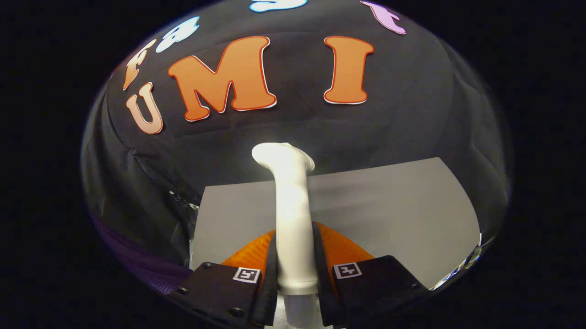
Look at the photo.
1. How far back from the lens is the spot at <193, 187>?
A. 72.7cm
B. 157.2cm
A
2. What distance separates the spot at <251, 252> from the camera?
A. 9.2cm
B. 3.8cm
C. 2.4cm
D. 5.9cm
A
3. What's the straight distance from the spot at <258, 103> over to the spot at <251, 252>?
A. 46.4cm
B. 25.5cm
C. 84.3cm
A
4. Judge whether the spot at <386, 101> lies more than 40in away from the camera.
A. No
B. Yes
A
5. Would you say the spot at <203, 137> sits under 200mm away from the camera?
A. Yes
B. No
B
